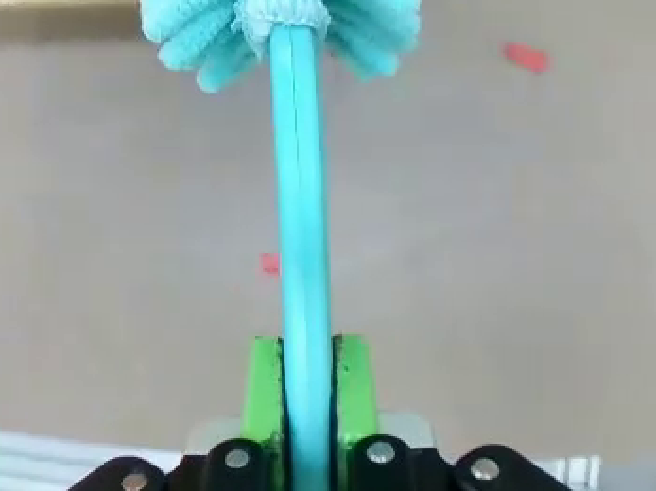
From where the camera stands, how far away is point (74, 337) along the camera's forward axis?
636 millimetres

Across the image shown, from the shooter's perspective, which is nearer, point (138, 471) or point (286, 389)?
point (138, 471)

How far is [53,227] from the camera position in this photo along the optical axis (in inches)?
24.91

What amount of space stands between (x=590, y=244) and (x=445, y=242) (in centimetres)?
14.8

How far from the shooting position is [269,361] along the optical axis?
0.130 m

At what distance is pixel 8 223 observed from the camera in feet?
2.074

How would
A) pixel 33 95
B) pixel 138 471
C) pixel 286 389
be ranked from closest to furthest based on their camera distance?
pixel 138 471
pixel 286 389
pixel 33 95

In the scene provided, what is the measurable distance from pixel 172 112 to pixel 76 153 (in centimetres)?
10.5

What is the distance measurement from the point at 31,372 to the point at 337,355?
0.597m

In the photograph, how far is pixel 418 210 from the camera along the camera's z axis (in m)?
0.634

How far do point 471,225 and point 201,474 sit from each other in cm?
55.7

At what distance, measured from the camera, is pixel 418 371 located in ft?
2.097

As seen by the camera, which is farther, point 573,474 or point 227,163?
point 573,474

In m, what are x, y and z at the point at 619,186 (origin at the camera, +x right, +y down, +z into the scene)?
(0.290, -0.054, 0.634)

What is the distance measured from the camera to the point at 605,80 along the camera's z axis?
63.2 centimetres

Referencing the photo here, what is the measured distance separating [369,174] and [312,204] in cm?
51.5

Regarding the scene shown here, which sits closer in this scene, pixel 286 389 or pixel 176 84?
pixel 286 389

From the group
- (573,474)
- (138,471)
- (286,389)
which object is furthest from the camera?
(573,474)

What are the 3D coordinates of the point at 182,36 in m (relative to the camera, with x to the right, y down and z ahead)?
(-0.028, -0.041, 0.126)

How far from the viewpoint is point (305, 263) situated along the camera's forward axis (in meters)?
0.124

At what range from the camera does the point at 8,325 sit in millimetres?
635

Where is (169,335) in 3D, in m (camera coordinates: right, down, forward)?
(-0.151, 0.088, 0.637)

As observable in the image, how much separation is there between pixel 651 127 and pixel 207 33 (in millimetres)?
622
